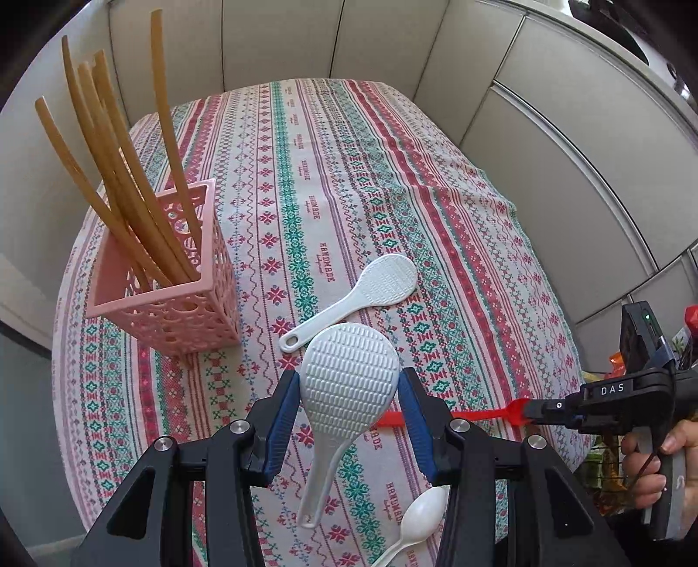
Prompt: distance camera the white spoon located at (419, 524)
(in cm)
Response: Approximately 15.7cm.

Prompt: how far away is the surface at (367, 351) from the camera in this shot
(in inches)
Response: Approximately 4.6in.

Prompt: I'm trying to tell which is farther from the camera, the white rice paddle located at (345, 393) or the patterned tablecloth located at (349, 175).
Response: The patterned tablecloth.

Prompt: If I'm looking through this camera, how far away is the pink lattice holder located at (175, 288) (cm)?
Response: Approximately 10.3cm.

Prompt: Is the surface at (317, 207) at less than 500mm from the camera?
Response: Yes.

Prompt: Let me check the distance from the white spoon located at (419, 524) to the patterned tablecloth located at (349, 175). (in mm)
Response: Approximately 375mm.

